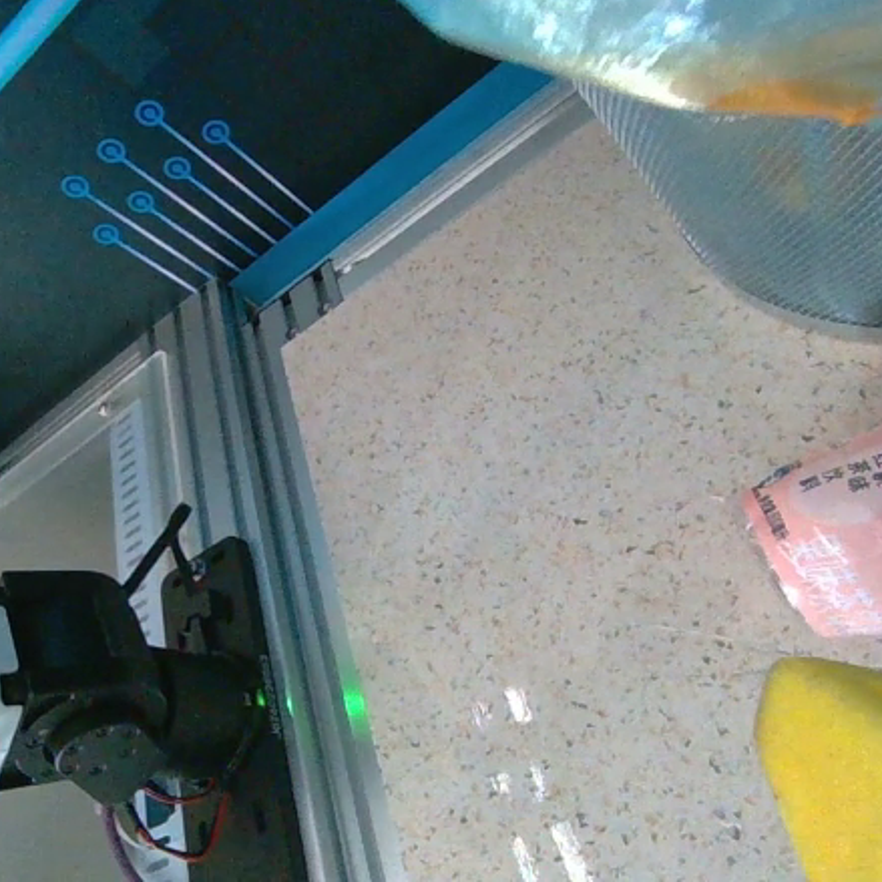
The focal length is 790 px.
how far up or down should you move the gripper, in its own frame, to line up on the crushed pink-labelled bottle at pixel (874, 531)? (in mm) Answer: 62 millimetres down
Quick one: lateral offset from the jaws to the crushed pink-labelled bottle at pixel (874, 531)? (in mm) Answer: 150 millimetres right
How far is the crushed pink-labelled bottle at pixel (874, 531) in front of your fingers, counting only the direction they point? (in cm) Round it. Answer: 12 centimetres
